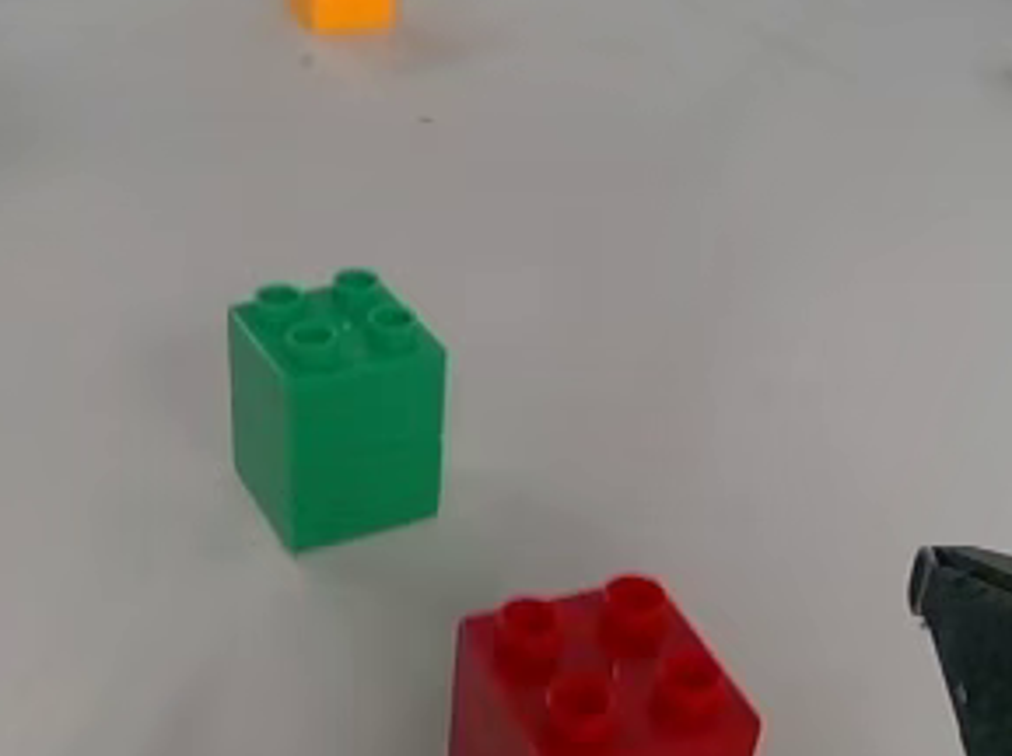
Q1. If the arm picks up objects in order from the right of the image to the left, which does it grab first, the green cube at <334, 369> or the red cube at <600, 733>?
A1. the red cube

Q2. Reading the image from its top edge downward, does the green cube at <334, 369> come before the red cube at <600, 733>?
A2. yes

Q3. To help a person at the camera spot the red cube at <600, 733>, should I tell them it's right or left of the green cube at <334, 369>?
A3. right

